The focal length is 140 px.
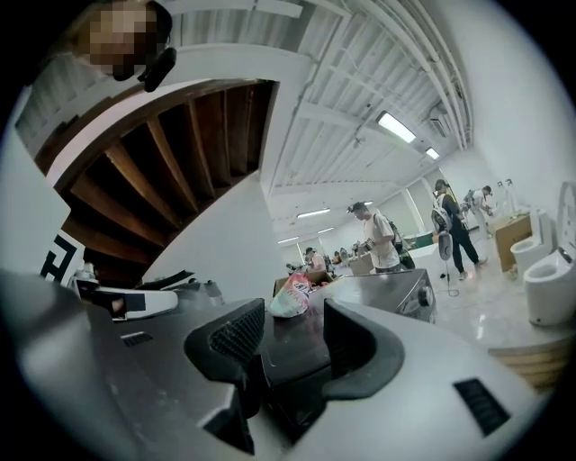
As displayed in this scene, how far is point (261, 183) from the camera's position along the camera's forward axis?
217.4cm

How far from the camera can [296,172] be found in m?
2.60

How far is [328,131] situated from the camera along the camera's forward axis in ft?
5.80

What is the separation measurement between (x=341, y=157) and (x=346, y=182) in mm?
1201

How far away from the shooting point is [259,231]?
1.86 meters

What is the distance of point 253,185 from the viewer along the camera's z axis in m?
2.01

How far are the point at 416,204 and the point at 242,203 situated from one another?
6.28 metres

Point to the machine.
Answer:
(378, 293)

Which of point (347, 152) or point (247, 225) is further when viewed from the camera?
point (347, 152)

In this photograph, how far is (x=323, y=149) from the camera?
214.5 centimetres

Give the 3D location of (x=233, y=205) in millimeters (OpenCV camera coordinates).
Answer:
(-797, -355, 1789)

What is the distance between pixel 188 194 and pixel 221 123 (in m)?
0.79

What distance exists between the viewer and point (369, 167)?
3104mm

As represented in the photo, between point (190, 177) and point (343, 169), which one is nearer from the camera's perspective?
point (190, 177)

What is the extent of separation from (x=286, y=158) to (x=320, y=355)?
94.99 inches

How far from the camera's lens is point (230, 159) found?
4.963ft

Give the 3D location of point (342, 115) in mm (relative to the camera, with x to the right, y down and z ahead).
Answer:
(688, -1553, 1441)

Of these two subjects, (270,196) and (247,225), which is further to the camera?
(270,196)
